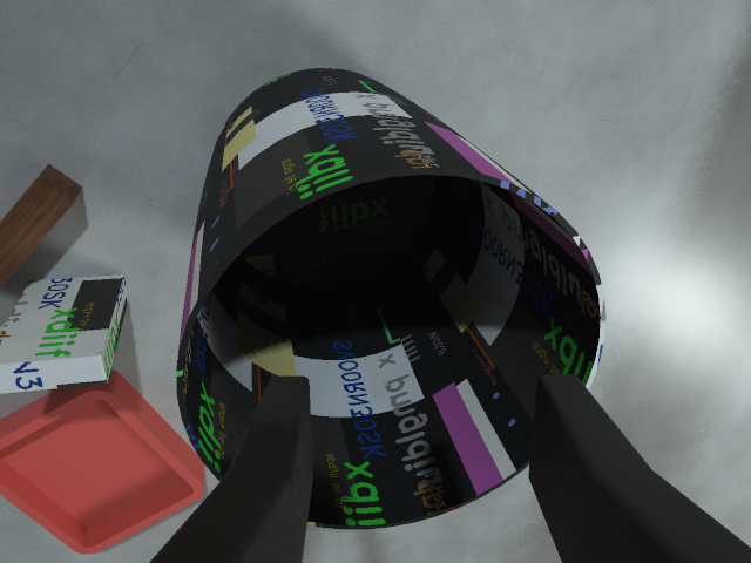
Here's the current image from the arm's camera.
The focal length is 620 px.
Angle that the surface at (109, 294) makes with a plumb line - 0 deg
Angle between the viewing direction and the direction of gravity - 31 deg
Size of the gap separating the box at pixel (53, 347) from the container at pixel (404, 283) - 5 cm
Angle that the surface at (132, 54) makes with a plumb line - 90 deg
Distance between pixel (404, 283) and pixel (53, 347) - 15 cm
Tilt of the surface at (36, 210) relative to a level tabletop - 0 deg
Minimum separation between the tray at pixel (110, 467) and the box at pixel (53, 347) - 4 cm
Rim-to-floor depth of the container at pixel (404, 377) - 14 cm
